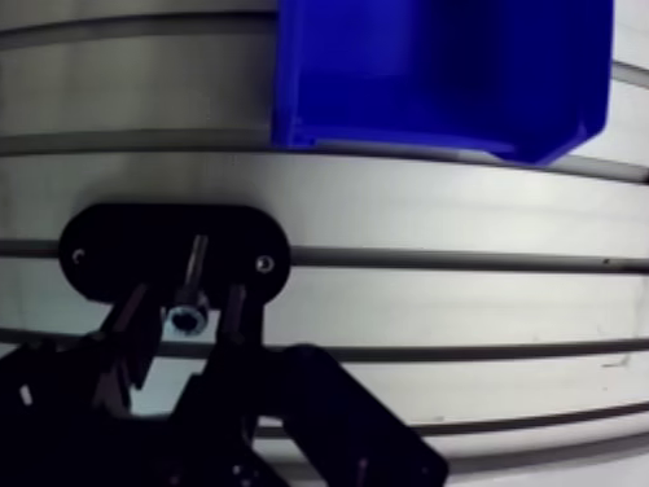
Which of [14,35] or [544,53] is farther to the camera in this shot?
[14,35]

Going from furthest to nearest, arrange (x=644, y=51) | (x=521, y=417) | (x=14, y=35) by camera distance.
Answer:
1. (x=521, y=417)
2. (x=644, y=51)
3. (x=14, y=35)

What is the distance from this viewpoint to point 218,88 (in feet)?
0.633

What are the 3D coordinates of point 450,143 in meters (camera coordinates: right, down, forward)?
(0.046, -0.037, 0.175)

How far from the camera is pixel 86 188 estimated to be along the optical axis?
0.658 ft

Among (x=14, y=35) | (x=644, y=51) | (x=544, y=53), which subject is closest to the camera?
(x=544, y=53)

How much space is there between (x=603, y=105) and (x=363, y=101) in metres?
0.088

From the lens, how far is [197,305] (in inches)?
6.52

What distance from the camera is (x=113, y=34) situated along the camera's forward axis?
18.5 centimetres

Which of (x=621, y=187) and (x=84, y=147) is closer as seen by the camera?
(x=84, y=147)

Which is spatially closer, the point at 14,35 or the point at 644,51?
the point at 14,35

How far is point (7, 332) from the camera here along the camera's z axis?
0.736ft

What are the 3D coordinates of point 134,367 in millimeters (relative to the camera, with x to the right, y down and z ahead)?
(-57, 37, 139)

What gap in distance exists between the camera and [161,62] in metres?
0.187

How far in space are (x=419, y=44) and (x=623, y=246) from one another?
153 millimetres

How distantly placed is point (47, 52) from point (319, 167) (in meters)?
0.131

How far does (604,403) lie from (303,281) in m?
0.209

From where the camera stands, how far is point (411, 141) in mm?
175

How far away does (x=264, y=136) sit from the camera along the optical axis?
8.10 inches

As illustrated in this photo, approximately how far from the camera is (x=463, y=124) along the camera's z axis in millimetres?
180

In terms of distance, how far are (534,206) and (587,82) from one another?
0.094m

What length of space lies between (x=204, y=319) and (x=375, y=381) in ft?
0.367

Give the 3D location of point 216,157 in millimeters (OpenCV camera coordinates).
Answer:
(-45, -36, 202)
